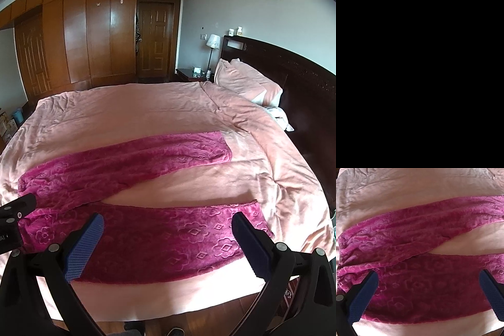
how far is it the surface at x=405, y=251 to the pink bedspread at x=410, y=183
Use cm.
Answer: ~55.0 centimetres
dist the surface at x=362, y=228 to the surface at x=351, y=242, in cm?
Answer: ~8.4 centimetres
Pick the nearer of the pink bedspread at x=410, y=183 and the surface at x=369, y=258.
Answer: The surface at x=369, y=258
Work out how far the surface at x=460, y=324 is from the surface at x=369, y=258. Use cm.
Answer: ~42.6 centimetres
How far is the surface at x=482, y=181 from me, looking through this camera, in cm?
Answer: ~78.9 centimetres
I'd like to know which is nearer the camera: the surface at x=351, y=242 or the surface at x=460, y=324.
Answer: The surface at x=460, y=324
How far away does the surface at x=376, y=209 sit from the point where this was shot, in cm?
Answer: ~60.0 centimetres
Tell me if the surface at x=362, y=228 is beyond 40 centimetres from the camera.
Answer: Yep
